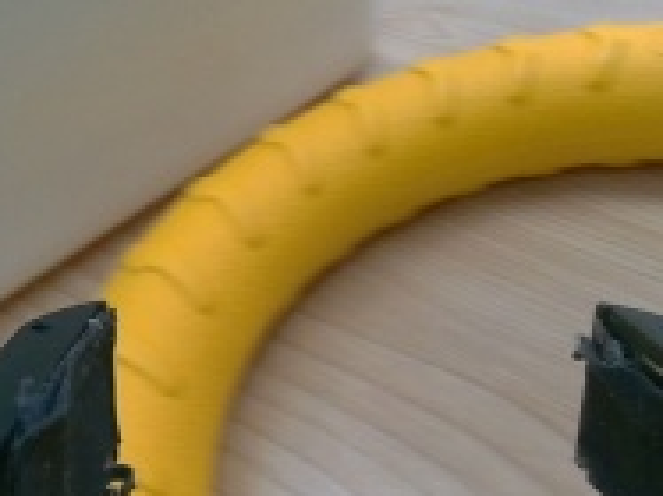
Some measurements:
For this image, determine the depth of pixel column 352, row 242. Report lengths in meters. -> 0.222 m
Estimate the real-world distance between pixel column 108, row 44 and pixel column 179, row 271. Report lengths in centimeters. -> 6.9 cm
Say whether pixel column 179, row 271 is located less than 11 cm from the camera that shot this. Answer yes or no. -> No
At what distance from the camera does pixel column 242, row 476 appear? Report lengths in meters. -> 0.179 m
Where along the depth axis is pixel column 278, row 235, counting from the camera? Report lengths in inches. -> 7.8 in
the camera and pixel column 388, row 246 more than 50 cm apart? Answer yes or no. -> No
